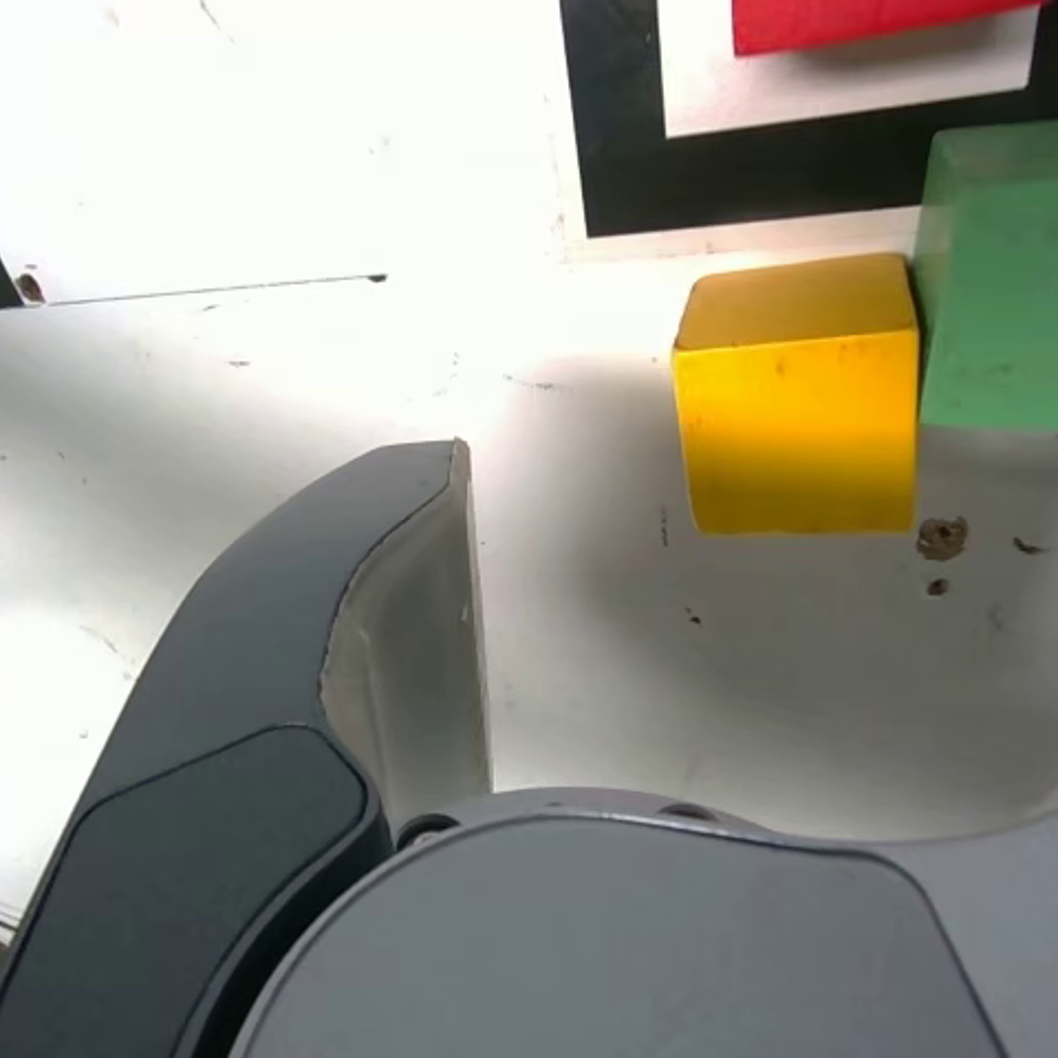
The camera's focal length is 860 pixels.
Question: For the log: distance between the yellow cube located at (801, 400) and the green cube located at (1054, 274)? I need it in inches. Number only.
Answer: 1.6

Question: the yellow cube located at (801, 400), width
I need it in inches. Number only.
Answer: 1.6

